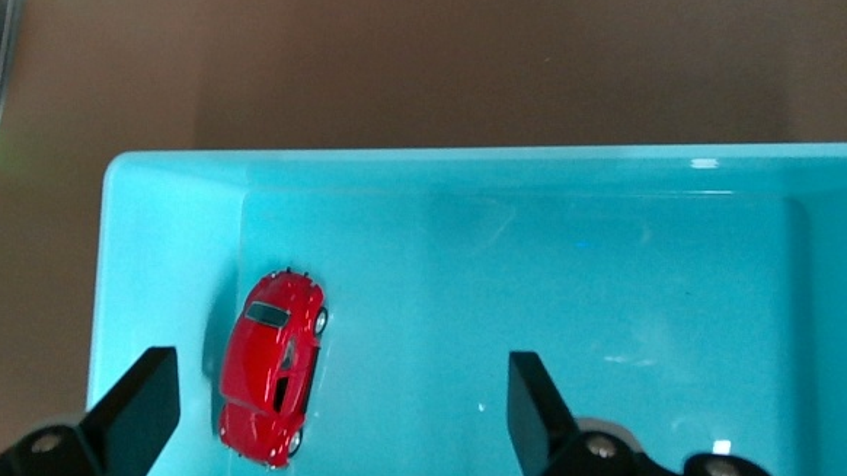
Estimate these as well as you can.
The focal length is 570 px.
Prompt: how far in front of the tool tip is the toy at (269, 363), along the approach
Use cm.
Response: 13.1 cm

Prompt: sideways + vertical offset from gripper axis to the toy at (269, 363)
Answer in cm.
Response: left 5.0 cm, down 6.6 cm

